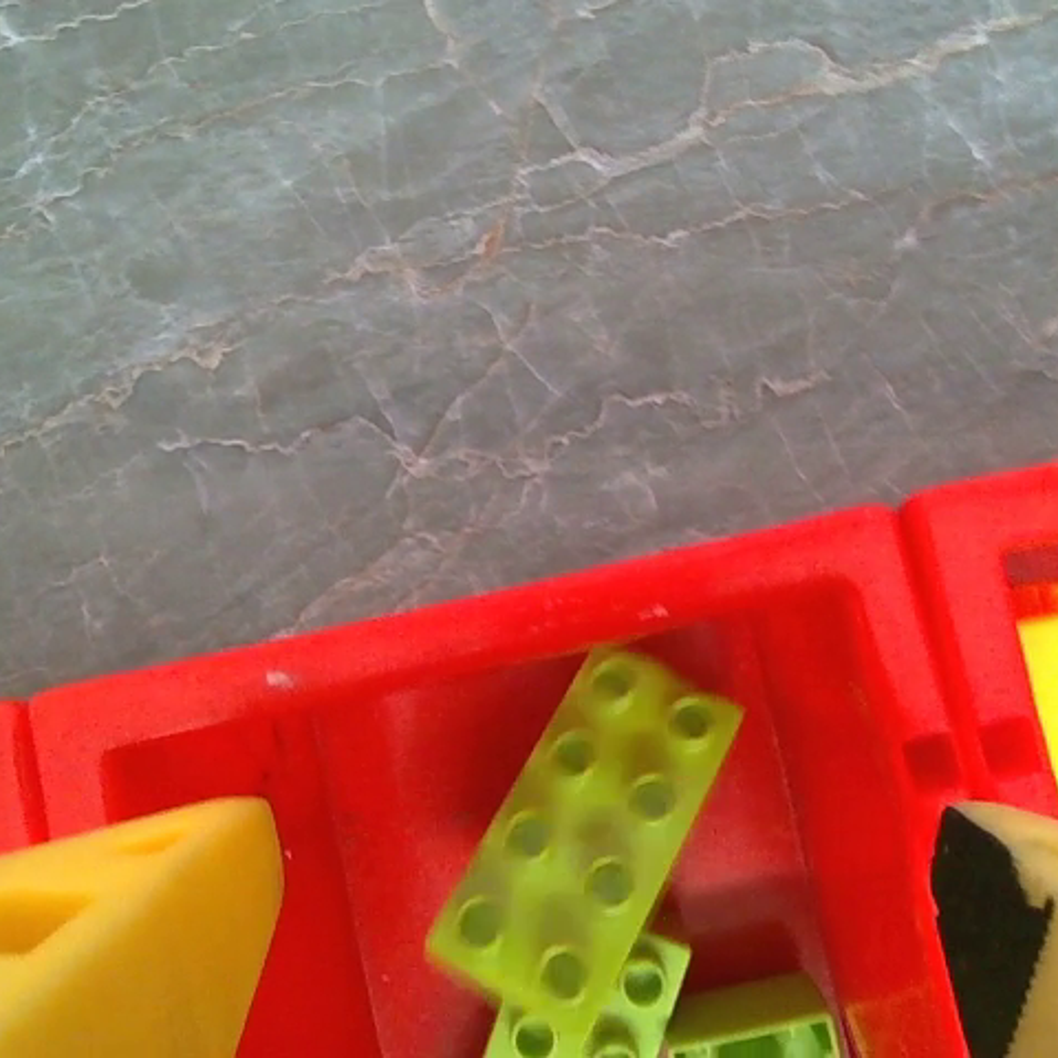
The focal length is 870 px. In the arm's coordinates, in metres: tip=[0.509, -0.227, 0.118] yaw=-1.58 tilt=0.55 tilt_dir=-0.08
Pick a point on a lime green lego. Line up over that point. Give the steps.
Lime green lego: at (587, 829)
Spot straight below the gripper: (584, 757)
Gap right in the picture ≈ 0.000 m
Gap up in the picture ≈ -0.013 m
Picture right, in the arm's axes = (cos(yaw), sin(yaw)) = (cos(-1.58), sin(-1.58)) = (-0.009, -1.000)
Picture up, in the arm's axes = (-sin(yaw), cos(yaw)) = (1.000, -0.009)
Move = gap right × picture right + gap up × picture up = 0.000 × (-0.009, -1.000) + (-0.013) × (1.000, -0.009) = (-0.013, 0.000) m
Goal = tip + move = (0.509, -0.227) + (-0.013, 0.000) = (0.496, -0.227) m
Distance to move = √((-0.013)² + 0.000²) = 0.013 m
Lined up to begin with (within 0.02 m)? 0.013 < 0.02, so yes
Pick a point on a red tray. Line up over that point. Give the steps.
Red tray: at (552, 631)
Spot straight below the gripper: (584, 757)
Gap right in the picture ≈ -0.005 m
Gap up in the picture ≈ 0.024 m
Picture right, in the arm's axes = (cos(yaw), sin(yaw)) = (cos(-1.58), sin(-1.58)) = (-0.009, -1.000)
Picture up, in the arm's axes = (-sin(yaw), cos(yaw)) = (1.000, -0.009)
Move = gap right × picture right + gap up × picture up = -0.005 × (-0.009, -1.000) + 0.024 × (1.000, -0.009) = (0.024, 0.005) m
Goal = tip + move = (0.509, -0.227) + (0.024, 0.005) = (0.533, -0.222) m
Distance to move = √(0.024² + 0.005²) = 0.025 m
Lined up to begin with (within 0.02 m)? 0.025 ≥ 0.02, so no
